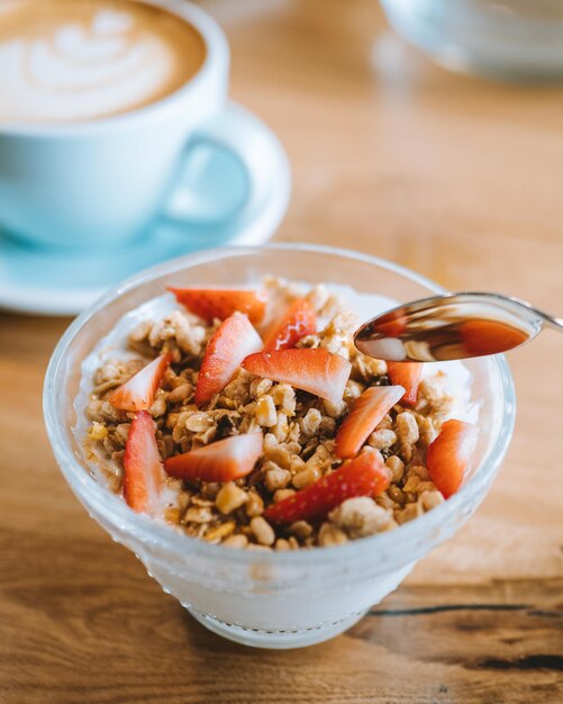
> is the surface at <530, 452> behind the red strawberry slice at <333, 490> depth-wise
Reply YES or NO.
YES
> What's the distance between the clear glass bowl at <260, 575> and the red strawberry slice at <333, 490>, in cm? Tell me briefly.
About 3.0 cm apart.
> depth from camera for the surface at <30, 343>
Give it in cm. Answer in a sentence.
It's about 44.7 cm away.
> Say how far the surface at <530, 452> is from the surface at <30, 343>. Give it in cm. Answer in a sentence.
It's about 17.9 cm.
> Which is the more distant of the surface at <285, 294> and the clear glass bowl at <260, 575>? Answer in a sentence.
The surface at <285, 294>, it's more distant.
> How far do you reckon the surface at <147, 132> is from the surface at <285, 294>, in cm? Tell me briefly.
Looks like 9.7 cm.
